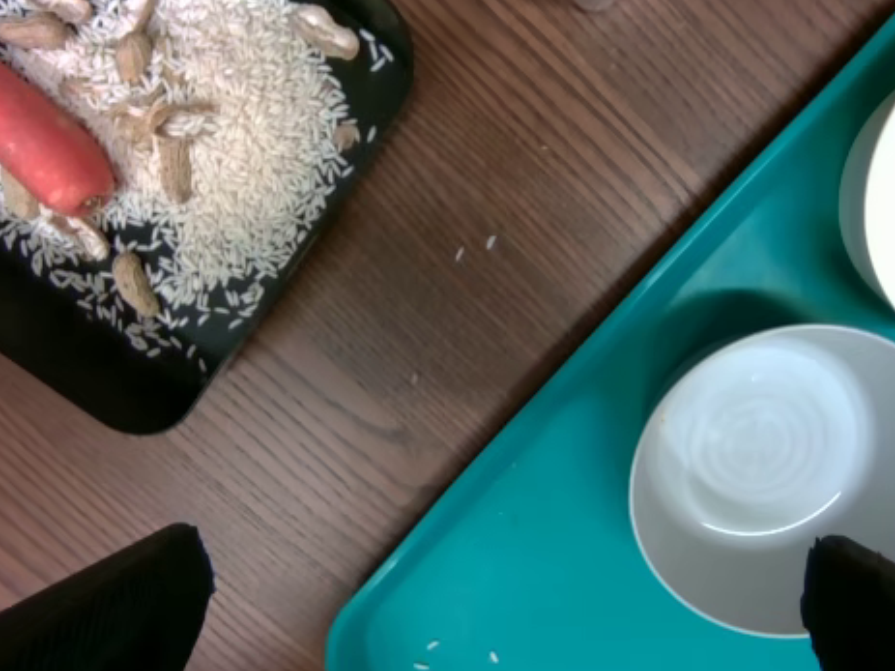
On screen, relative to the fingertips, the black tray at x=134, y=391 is higher.
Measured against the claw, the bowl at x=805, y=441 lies right.
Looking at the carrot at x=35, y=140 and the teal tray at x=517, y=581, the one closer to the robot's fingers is the teal tray.
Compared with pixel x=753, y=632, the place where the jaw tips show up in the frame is higher.
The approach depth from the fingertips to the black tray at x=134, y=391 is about 6 inches.
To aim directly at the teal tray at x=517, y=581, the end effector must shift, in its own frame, down.
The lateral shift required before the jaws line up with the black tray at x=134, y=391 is 6 inches left.
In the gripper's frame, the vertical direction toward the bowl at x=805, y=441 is down.
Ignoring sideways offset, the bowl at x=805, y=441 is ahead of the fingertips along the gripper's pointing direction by 6 inches.
